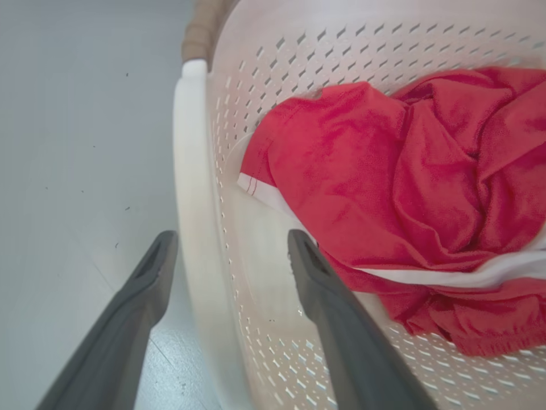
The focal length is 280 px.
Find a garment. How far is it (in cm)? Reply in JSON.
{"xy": [432, 183], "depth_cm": 19.2}
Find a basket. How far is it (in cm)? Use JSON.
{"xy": [275, 49], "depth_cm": 15.2}
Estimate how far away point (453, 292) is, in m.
0.177
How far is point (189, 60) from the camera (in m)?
0.089
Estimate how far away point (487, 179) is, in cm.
17.9
